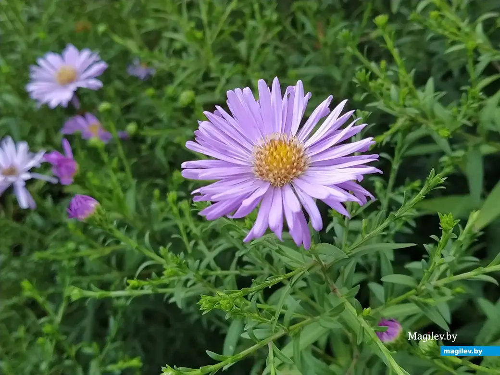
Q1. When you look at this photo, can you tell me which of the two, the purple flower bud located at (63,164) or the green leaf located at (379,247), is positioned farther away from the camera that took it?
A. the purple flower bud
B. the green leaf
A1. A

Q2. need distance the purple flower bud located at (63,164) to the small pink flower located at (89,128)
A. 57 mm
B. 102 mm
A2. A

